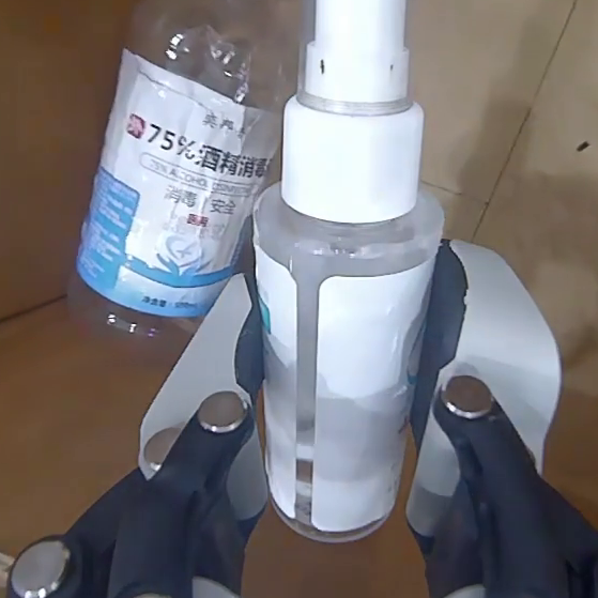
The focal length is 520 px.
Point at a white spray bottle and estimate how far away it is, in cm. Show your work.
Pixel: (348, 234)
Edges: (254, 213), (438, 244)
Apparent size = sqrt((438 - 254)^2 + (244 - 213)^2) = 187 px
Actual size: about 3.7 cm
Depth = focal length * actual size / apparent size = 520 * 3.7 / 187 = 10.3 cm
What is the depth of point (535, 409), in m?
0.093
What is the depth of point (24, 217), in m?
0.210
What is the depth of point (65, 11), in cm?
18.9
